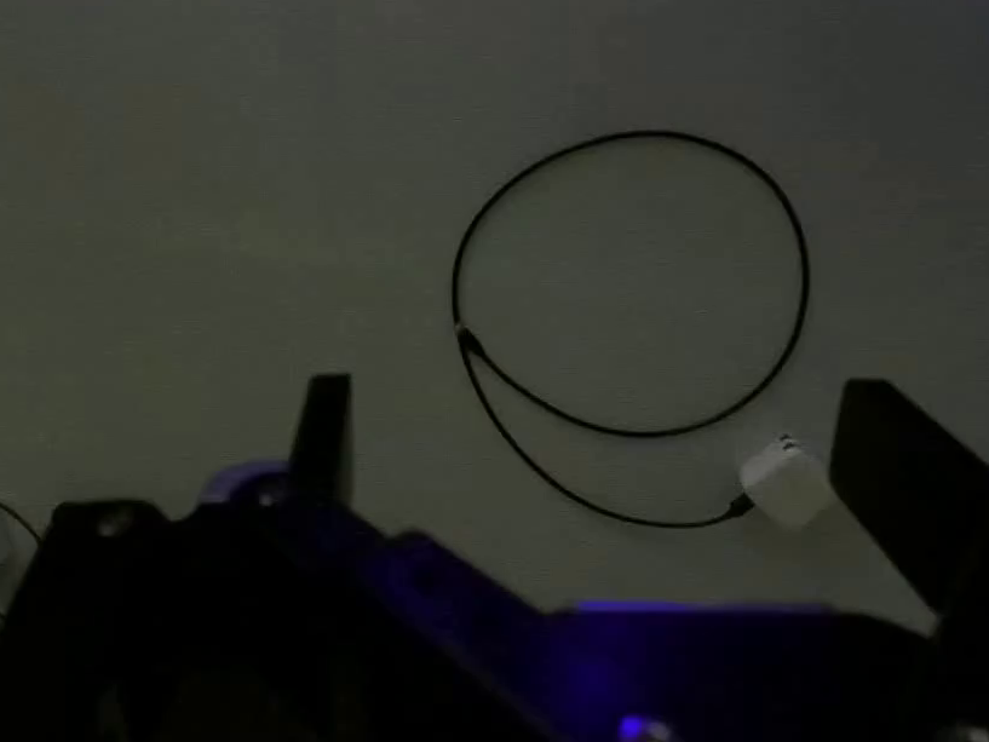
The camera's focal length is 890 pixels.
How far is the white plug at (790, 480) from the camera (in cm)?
54.6
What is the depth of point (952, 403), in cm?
55.4
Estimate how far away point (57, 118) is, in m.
0.619
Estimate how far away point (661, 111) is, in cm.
54.1
